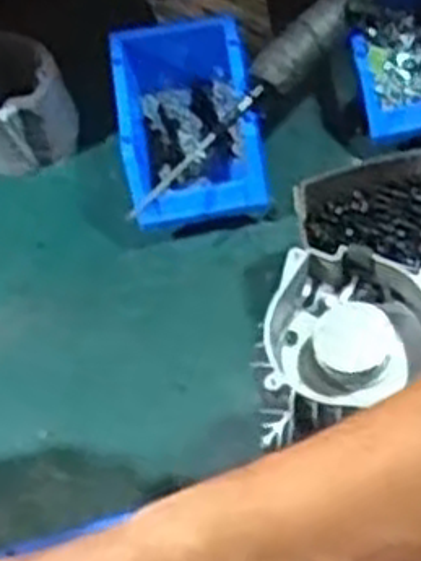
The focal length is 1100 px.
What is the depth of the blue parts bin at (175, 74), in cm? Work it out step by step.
Edge pixels: (174, 22), (203, 226)
Real size: about 18.8 cm
Size in the image = sqrt((203 - 174)^2 + (226 - 22)^2) = 206 px
Depth = focal length * real size / size in the image = 1100 * 18.8 / 206 = 100.4 cm
